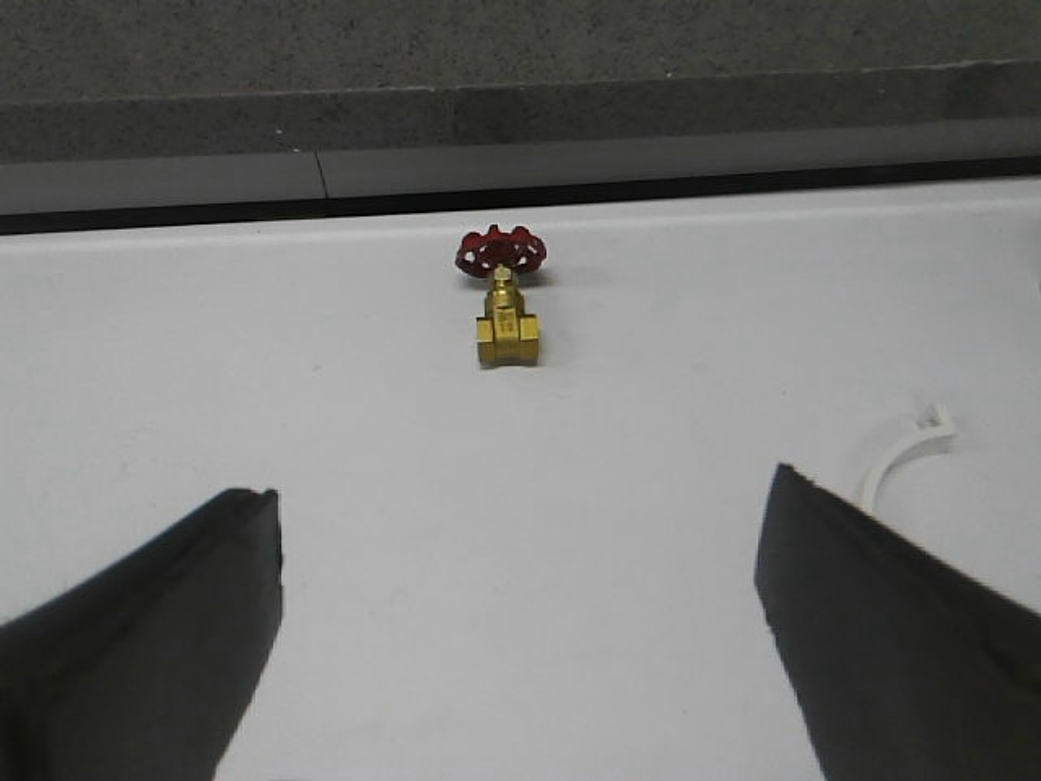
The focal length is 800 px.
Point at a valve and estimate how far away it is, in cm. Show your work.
Location: (503, 300)
Edges: (500, 231), (500, 362)
Span in pixels = 362 - 231 = 131 px
Real span: about 7.1 cm
Depth = focal length * real span / span in pixels = 800 * 7.1 / 131 = 43.4 cm
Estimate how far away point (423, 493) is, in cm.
39.6
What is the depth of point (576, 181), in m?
0.514
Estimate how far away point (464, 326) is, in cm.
45.8
